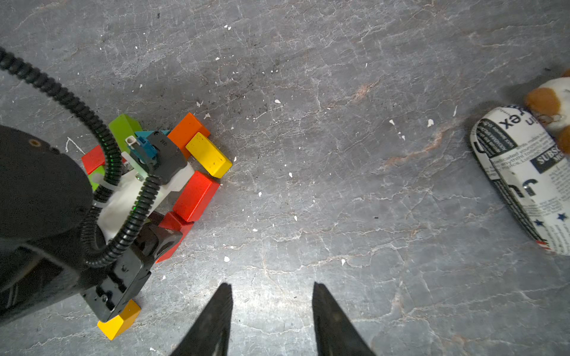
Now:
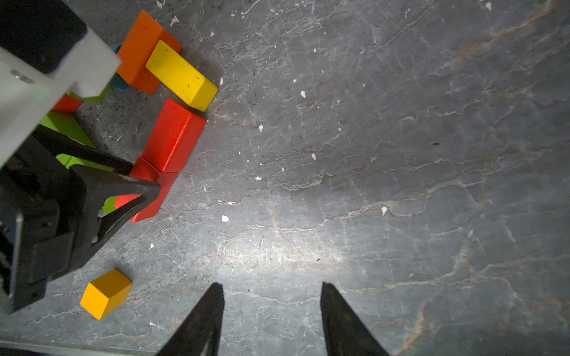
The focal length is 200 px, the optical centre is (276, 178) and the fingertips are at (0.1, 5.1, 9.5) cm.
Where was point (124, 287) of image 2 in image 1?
[135, 312]
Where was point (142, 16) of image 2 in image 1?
[189, 116]
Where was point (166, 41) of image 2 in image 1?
[202, 133]
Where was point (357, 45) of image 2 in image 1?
[326, 148]
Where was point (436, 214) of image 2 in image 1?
[378, 267]
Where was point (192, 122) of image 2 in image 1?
[211, 187]
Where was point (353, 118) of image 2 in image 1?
[323, 195]
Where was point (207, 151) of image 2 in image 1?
[219, 206]
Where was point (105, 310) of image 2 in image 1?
[117, 332]
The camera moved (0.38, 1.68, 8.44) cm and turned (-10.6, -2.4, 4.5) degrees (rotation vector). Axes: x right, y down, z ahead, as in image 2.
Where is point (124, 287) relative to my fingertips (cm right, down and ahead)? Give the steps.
In image 1: (135, 312)
Lens distortion: small
Without the rotation = (135, 312) rotated by (10.6, 2.4, -4.5) degrees = (168, 270)
Disparity in x = 168 − 124 = 44 px
Pixels from centre = 168 − 276 = -108 px
Depth = (focal length × move right − pixels from centre × move ahead) ÷ disparity = (200 × 0.38 − (-108) × 8.44) ÷ 44 = (76 − (-911.52)) ÷ 44 = 987.52 ÷ 44 = 22.4 cm
Right of the camera ≈ -16.9 cm
Down from the camera ≈ 11.4 cm
From the fingertips = (right, down, depth) − fingertips = (-16.9, 11.4, 22.4) − (0.1, 5.1, 9.5) = (-17.0, 6.3, 12.9) cm
Between the fingers? no
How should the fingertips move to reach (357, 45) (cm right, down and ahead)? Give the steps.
In image 1: (326, 148)
Lens distortion: small, but non-square pixels can throw off triangulation
Depth ≈ 18.0 cm
Right of the camera ≈ 7.4 cm
Down from the camera ≈ -11.2 cm
From the fingertips = (right, down, depth) − fingertips = (7.4, -11.2, 18.0) − (0.1, 5.1, 9.5) = (7.3, -16.3, 8.5) cm
Between the fingers? no
